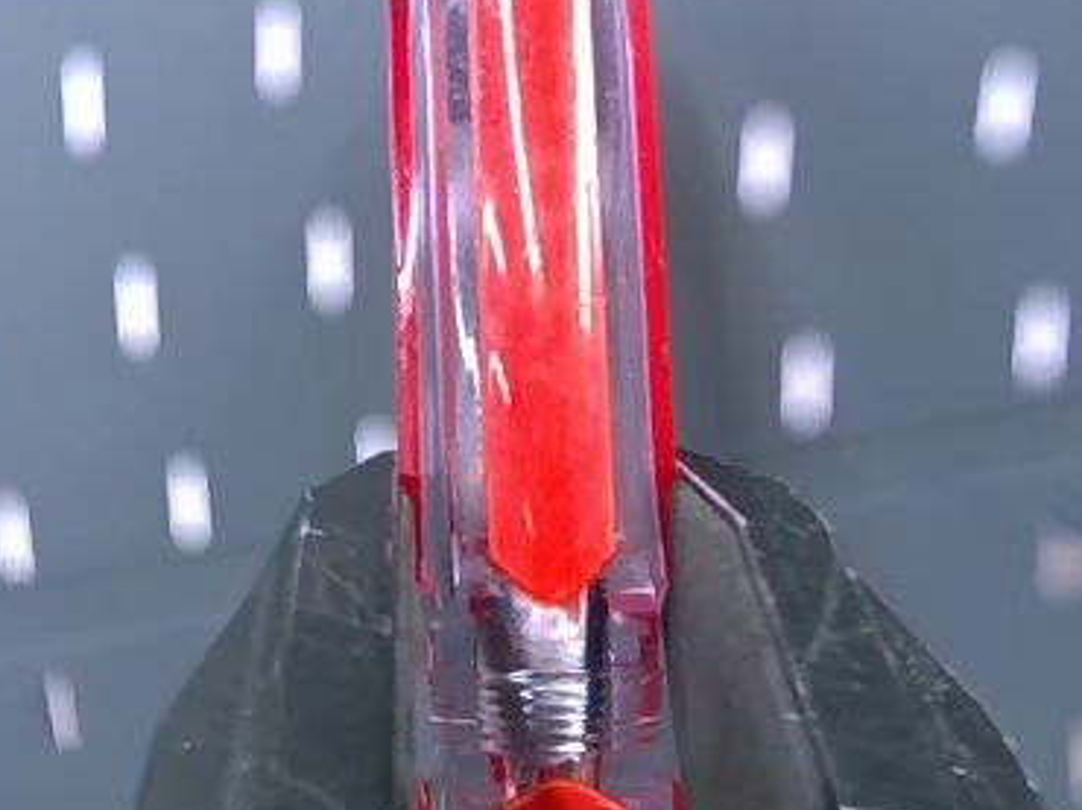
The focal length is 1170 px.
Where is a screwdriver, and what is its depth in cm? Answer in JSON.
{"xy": [539, 443], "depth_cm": 8.8}
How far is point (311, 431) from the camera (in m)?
0.136
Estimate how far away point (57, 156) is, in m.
0.135
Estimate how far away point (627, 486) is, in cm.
8.9
